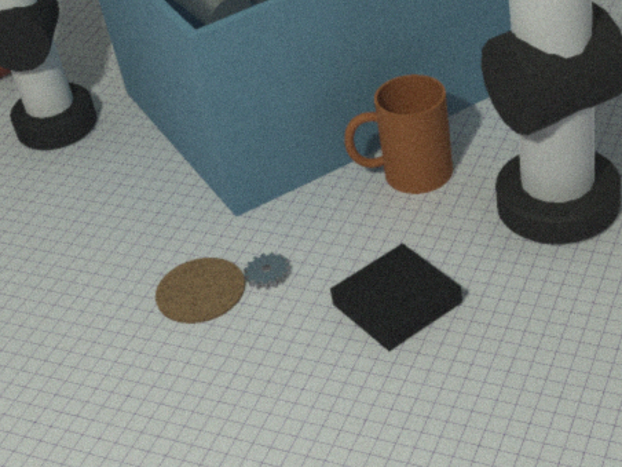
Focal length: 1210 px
The real-world distance between the spot at pixel (441, 185) and the gear at (266, 277) is approximately 0.2 meters.
Of the gear at (266, 277) and the spot at pixel (43, 179), the one with the larger depth is the spot at pixel (43, 179).
From where the picture was taken, the spot at pixel (260, 108) is about 1.2 meters away.
Checking the spot at pixel (146, 97) against the spot at pixel (558, 92), the farther from the camera turns out to be the spot at pixel (146, 97).
Checking the spot at pixel (69, 18) against the spot at pixel (441, 185), the farther from the camera turns out to be the spot at pixel (69, 18).
The z-distance from the camera to the spot at pixel (127, 75) is 1.4 meters.
The vector from the spot at pixel (558, 92) to the spot at pixel (43, 179) has a length of 0.6 meters.
